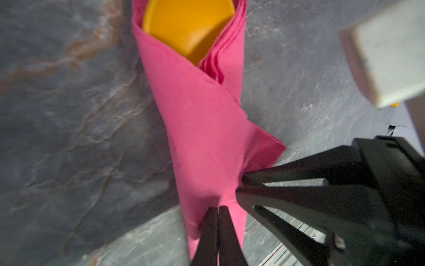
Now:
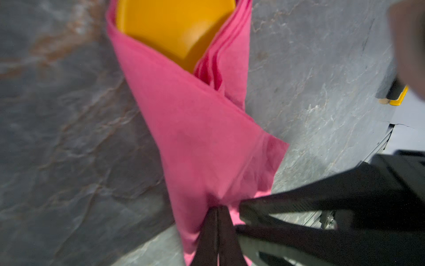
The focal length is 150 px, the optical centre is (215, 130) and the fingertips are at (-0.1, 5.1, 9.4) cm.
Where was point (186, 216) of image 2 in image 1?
[190, 202]
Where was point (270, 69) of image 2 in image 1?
[264, 70]
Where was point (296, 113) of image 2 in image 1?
[291, 111]
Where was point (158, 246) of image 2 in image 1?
[162, 230]
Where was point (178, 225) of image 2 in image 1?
[182, 210]
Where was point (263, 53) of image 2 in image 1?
[258, 55]
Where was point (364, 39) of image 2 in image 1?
[356, 42]
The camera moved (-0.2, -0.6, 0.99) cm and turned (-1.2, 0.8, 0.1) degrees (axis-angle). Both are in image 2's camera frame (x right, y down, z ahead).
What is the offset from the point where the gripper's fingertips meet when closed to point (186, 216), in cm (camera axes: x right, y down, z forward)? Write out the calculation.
Match in image 1: (190, 202)
Lens distortion: small
Without the rotation = (190, 202) rotated by (1.2, -0.8, -0.1) degrees = (188, 198)
Parallax in y = 198 - 216 = -18 px
Pixels from centre = 198 - 130 = 68 px
Depth = (focal length · move down - pixels from centre · move ahead) / parallax = (150 · (-0.6) - 68 · 0.99) / (-18) = (-90 - 67.32) / (-18) = -157.32 / (-18) = 8.7 cm
Right of the camera ≈ -1.7 cm
Down from the camera ≈ 4.7 cm
Offset = (right, down, depth) - fingertips = (-1.7, 4.7, 8.7) - (-0.1, 5.1, 9.4) = (-1.6, -0.4, -0.7) cm
Between the fingers? yes
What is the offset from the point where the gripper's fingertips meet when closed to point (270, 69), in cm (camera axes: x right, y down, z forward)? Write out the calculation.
Match in image 1: (264, 70)
Lens distortion: small
Without the rotation = (264, 70) rotated by (1.2, -0.8, -0.1) degrees = (262, 67)
Parallax in x = 262 - 270 = -8 px, too small to triangulate
Depth by eye ≈ 10.0 cm
Right of the camera ≈ 3.7 cm
Down from the camera ≈ -3.8 cm
Offset = (right, down, depth) - fingertips = (3.7, -3.8, 10.0) - (-0.1, 5.1, 9.4) = (3.8, -8.9, 0.6) cm
Between the fingers? no
